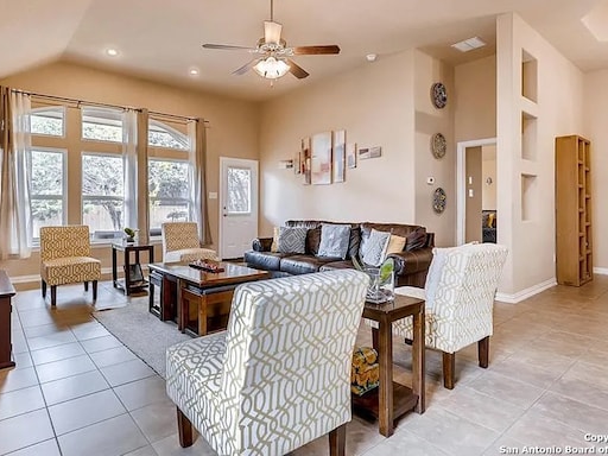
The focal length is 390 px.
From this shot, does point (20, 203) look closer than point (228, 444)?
No

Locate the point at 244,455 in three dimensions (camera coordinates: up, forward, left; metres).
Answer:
(-0.78, 1.31, 0.21)

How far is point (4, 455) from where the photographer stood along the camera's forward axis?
5.46ft

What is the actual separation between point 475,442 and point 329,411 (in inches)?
32.3

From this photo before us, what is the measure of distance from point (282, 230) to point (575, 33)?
4.58 meters

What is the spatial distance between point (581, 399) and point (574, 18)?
4467 millimetres

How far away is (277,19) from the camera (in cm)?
441

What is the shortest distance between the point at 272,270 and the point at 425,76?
3532 millimetres

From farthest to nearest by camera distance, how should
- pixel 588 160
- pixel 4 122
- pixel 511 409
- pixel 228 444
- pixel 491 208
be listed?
1. pixel 491 208
2. pixel 588 160
3. pixel 4 122
4. pixel 511 409
5. pixel 228 444

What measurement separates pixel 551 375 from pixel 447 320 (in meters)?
0.97

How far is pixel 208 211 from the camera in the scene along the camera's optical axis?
23.8 feet

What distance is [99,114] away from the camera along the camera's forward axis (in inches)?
239

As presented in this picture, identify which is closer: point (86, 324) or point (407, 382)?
point (407, 382)

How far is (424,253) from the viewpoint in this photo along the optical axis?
4493 millimetres

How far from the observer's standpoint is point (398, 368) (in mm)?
2696

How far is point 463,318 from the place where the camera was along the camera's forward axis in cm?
233

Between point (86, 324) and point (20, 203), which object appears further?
point (20, 203)

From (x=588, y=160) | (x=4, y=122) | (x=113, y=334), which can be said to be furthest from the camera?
(x=588, y=160)

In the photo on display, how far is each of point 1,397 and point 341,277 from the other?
7.28ft

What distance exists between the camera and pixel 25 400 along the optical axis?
2149 millimetres

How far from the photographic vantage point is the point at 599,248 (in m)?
6.54

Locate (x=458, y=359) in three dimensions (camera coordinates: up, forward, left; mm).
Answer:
(-965, 2893, -1133)

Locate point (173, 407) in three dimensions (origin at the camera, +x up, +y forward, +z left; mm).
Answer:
(-997, 2101, 723)
